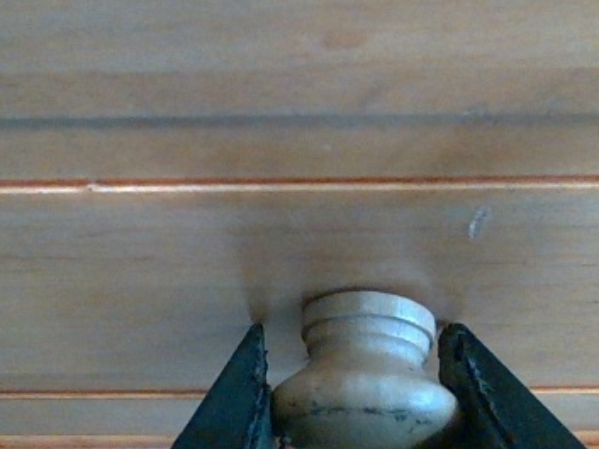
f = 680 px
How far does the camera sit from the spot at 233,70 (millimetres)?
roughly 56 millimetres
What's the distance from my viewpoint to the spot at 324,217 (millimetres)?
roughly 72 millimetres
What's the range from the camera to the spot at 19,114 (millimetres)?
roughly 59 millimetres
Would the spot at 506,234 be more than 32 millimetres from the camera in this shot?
yes
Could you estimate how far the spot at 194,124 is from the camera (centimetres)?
roughly 6.0 centimetres
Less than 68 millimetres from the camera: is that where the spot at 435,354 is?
no
